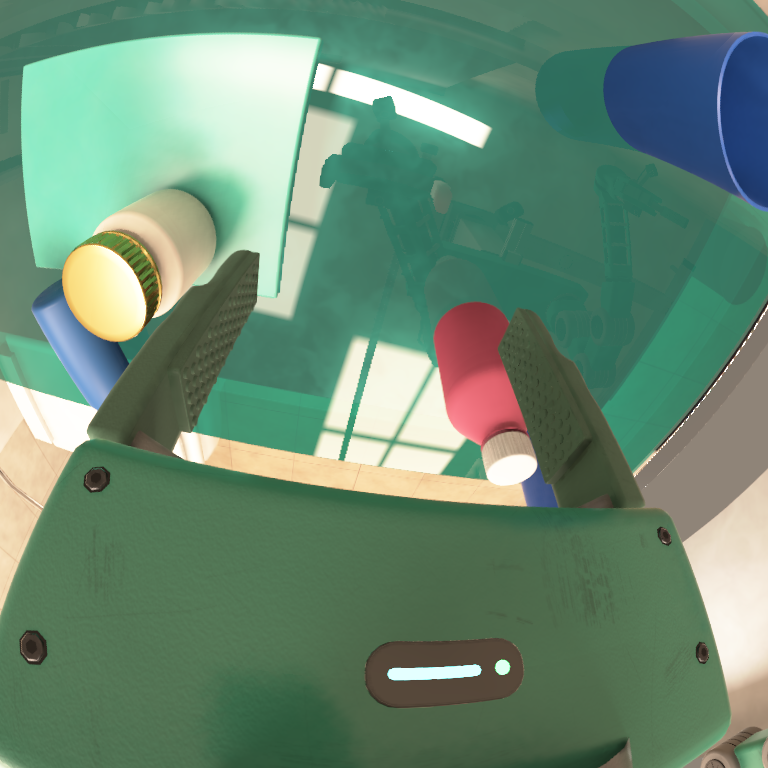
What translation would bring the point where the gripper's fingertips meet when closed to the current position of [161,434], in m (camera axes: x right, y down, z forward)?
(-0.053, 0.044, -0.067)

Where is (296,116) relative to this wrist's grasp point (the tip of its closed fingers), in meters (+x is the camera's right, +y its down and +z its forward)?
(-0.052, -0.123, 0.034)

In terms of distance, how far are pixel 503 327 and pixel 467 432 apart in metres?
0.077

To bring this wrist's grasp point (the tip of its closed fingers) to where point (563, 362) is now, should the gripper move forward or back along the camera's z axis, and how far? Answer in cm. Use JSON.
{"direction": "back", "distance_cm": 2.7}

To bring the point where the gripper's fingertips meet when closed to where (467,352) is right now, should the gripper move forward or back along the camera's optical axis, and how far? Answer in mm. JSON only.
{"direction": "forward", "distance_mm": 81}

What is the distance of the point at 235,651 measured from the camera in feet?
0.099

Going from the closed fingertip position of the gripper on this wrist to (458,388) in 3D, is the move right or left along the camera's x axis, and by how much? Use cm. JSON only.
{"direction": "right", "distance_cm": 4.1}

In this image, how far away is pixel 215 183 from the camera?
0.657 ft

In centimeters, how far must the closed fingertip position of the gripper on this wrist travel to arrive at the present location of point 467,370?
8.8

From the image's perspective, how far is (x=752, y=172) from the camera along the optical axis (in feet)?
0.375

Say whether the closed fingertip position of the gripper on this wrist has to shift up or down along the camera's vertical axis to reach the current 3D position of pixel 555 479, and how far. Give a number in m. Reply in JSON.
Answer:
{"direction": "down", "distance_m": 0.061}

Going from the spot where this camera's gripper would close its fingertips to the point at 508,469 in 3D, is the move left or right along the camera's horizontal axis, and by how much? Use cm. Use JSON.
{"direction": "right", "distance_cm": 6.3}

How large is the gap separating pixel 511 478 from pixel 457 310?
125 mm

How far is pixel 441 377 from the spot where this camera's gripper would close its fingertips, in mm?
111

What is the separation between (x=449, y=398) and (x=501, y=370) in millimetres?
35

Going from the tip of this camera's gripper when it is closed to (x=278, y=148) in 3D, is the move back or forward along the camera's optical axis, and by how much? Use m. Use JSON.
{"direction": "forward", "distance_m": 0.046}

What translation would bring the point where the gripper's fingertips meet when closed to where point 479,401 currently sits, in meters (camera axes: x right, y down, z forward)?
(0.051, 0.042, 0.061)

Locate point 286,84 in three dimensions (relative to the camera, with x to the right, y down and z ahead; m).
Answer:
(-0.056, -0.171, 0.163)

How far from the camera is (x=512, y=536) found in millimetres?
49

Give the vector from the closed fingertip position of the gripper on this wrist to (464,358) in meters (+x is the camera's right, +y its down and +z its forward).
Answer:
(0.047, 0.017, 0.079)
